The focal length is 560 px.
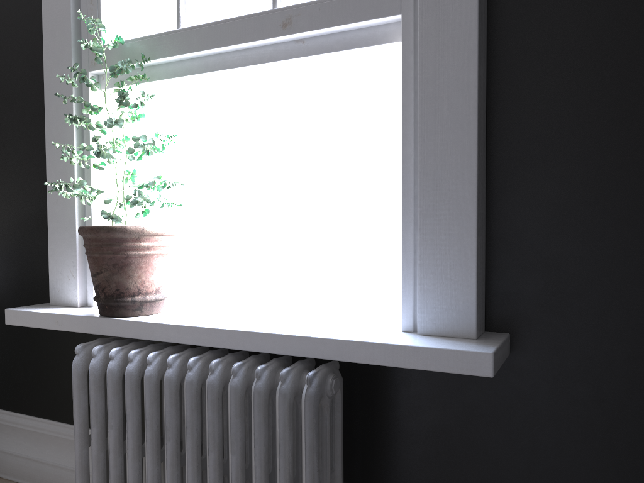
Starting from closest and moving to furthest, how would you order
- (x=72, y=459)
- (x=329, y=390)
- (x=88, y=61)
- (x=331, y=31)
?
(x=329, y=390) < (x=331, y=31) < (x=88, y=61) < (x=72, y=459)

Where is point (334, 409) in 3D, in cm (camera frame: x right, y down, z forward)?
(4, 50, 178)

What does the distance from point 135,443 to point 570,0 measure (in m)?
1.98

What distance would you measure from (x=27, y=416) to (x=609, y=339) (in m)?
2.61

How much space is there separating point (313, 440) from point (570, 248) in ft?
3.09

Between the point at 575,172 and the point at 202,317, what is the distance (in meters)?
1.35

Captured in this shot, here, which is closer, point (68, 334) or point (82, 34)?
point (82, 34)

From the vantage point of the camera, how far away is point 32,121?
8.72ft

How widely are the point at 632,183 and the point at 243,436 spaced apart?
4.50 feet

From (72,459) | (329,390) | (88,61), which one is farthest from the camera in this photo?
(72,459)

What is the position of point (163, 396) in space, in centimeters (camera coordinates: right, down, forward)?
(-56, 51, 196)

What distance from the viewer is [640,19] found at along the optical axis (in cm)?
154

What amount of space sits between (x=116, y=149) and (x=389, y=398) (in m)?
1.37

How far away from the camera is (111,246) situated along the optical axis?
6.64ft

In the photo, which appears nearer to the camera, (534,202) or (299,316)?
(534,202)

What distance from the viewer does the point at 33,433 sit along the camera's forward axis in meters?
2.71

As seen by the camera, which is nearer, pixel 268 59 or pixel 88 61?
pixel 268 59

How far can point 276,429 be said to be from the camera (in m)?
1.67

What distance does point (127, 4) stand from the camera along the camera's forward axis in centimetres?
225

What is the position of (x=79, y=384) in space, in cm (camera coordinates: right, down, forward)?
(-89, 48, 204)

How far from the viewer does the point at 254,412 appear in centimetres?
169

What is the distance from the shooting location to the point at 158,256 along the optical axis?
83.1 inches

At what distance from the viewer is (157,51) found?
7.09 ft
